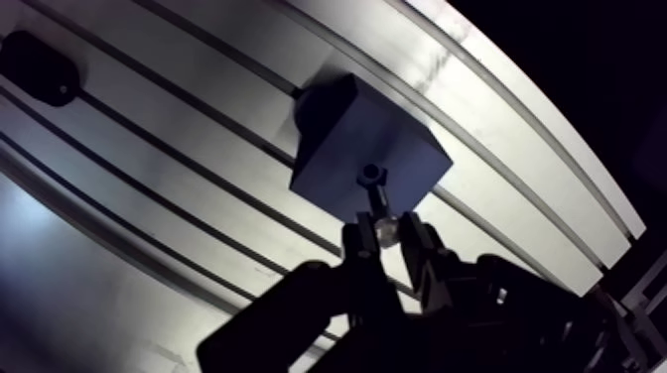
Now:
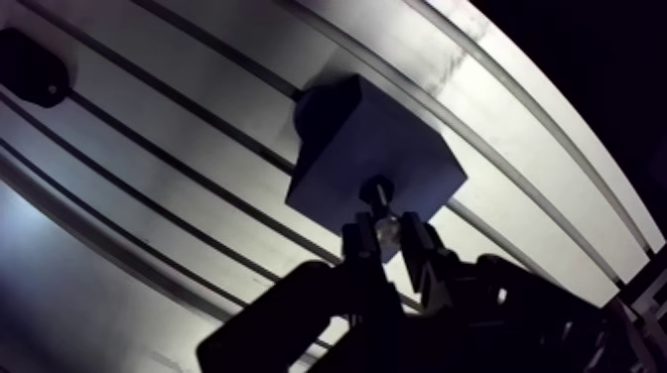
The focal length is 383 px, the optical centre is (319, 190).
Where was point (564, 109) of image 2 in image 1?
[542, 103]
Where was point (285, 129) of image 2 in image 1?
[285, 125]
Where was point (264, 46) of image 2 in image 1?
[267, 48]
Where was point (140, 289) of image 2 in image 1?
[145, 281]
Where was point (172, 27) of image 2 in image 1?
[180, 31]
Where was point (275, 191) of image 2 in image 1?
[277, 183]
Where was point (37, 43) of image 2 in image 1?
[47, 45]
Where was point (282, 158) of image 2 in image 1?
[283, 151]
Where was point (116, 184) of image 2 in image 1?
[124, 179]
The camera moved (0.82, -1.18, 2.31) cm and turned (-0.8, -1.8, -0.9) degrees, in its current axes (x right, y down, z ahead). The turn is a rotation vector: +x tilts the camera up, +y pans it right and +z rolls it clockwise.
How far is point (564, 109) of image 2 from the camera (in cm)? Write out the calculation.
Same point in image 1: (542, 103)
Lens distortion: too large to triangulate
Depth ~ 24.2 cm
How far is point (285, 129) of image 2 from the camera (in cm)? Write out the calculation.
Same point in image 1: (285, 125)
Lens distortion: small
Corrected for the turn = (285, 125) rotated by (0.8, 1.8, 0.9) degrees = (298, 119)
Disparity in x = 298 - 285 = 13 px
Pixels from centre = 298 - 319 = -21 px
Depth = (focal length * move right - pixels from centre * move ahead) / disparity = (383 * 0.82 - (-21) * 2.31) / 13 = (314.06 - (-48.51)) / 13 = 362.57 / 13 = 27.9 cm
